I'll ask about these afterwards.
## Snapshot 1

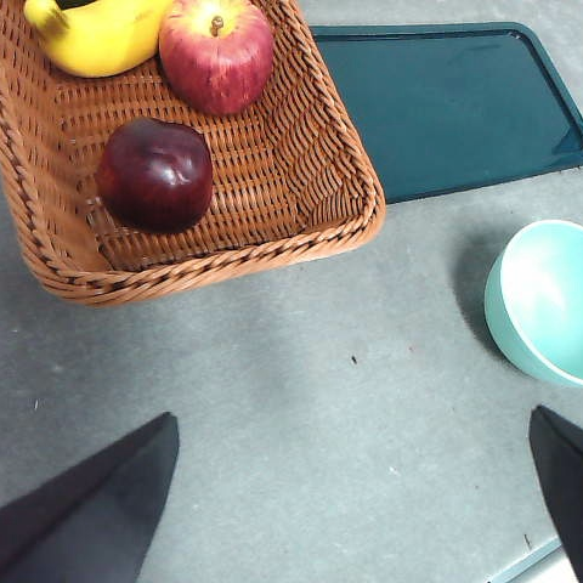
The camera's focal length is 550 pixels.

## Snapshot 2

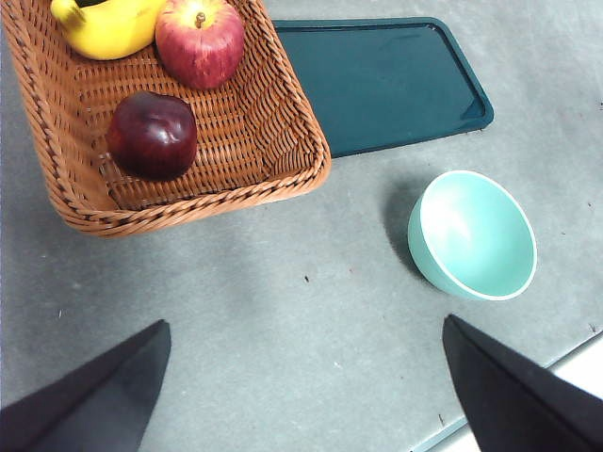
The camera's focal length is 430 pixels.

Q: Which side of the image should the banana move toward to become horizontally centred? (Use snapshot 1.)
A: Right
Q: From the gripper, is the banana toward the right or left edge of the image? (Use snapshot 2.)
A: Left
